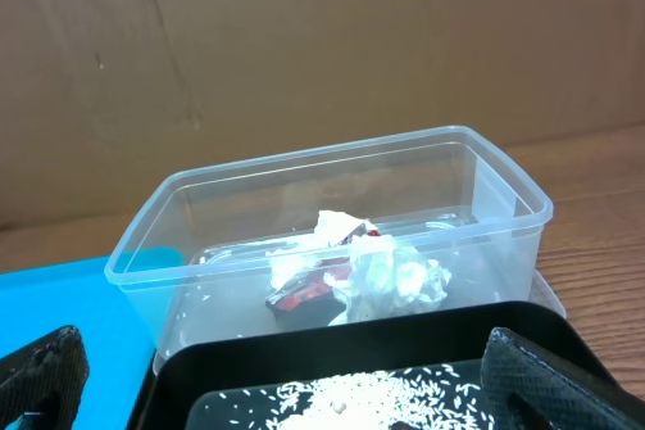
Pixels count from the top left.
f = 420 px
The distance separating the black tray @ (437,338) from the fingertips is 23.3 centimetres.
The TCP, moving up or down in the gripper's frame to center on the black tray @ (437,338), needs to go 13.9 centimetres down.
